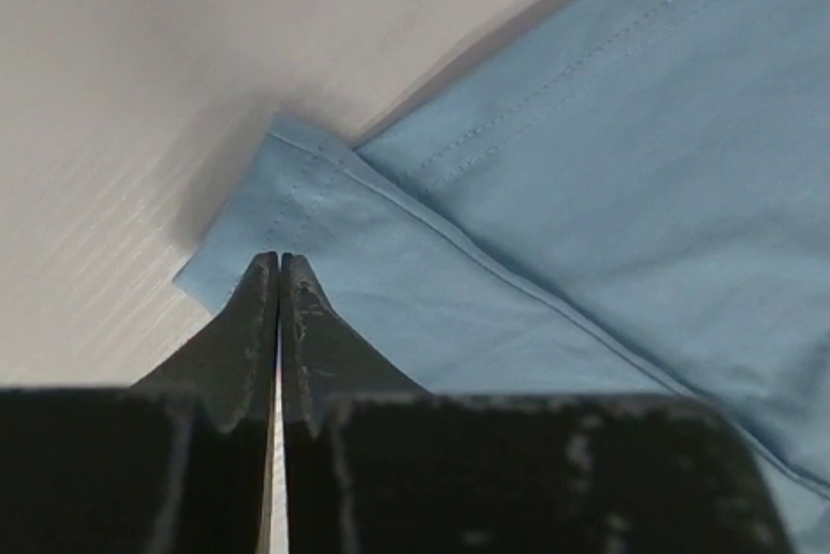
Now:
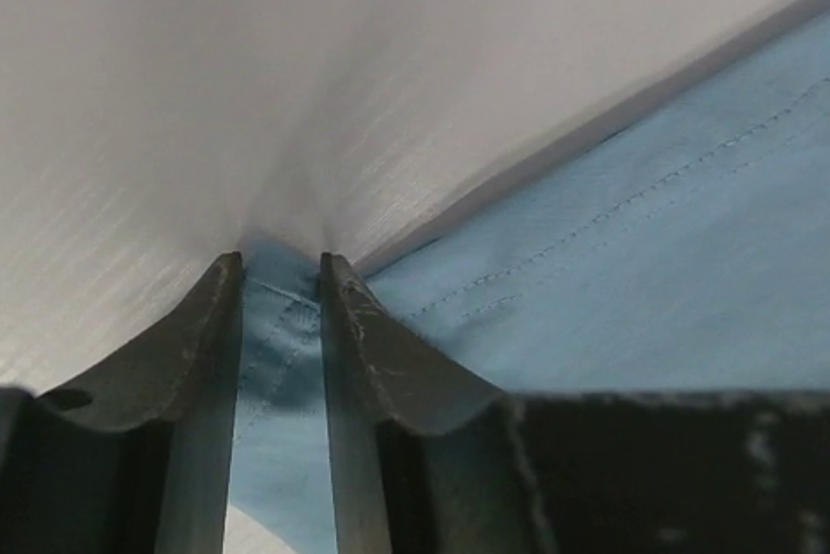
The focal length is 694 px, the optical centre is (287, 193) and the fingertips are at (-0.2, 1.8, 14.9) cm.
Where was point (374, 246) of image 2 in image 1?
[379, 110]
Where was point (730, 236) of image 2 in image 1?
[678, 84]
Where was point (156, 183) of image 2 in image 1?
[193, 58]
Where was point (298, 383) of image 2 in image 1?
[317, 233]
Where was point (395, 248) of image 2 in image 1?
[396, 110]
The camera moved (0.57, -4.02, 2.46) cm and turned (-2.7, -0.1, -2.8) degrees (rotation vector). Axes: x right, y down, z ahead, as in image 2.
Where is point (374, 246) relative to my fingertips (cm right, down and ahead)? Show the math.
In image 1: (379, 110)
Lens distortion: small
Corrected for the turn = (379, 110) rotated by (2.7, 0.1, 2.8) degrees = (386, 81)
Parallax in y = 81 - 246 = -165 px
Pixels from centre = 81 - 193 = -112 px
Depth = (focal length × move down - pixels from centre × move ahead) / parallax = (694 × (-4.02) - (-112) × 2.46) / (-165) = (-2789.88 - (-275.52)) / (-165) = -2514.36 / (-165) = 15.2 cm
Right of the camera = (x - centre x) × depth / focal length = (374 - 287) × 15.2 / 694 = 1.9 cm
Down from the camera = (y - centre y) × depth / focal length = (246 - 193) × 15.2 / 694 = 1.2 cm
Offset = (right, down, depth) - fingertips = (1.9, 1.2, 15.2) - (-0.2, 1.8, 14.9) = (2.1, -0.6, 0.3) cm
Would the fingertips close on that exact spot? maybe
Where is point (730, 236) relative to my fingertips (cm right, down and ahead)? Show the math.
In image 1: (678, 84)
Lens distortion: small
Corrected for the turn = (678, 84) rotated by (2.7, 0.1, 2.8) degrees = (688, 70)
Parallax in y = 70 - 236 = -166 px
Pixels from centre = 70 - 193 = -123 px
Depth = (focal length × move down - pixels from centre × move ahead) / parallax = (694 × (-4.02) - (-123) × 2.46) / (-166) = (-2789.88 - (-302.58)) / (-166) = -2487.3 / (-166) = 15.0 cm
Right of the camera = (x - centre x) × depth / focal length = (730 - 287) × 15.0 / 694 = 9.6 cm
Down from the camera = (y - centre y) × depth / focal length = (236 - 193) × 15.0 / 694 = 0.9 cm
Offset = (right, down, depth) - fingertips = (9.6, 0.9, 15.0) - (-0.2, 1.8, 14.9) = (9.8, -0.9, 0.1) cm
Would the fingertips close on that exact spot? no
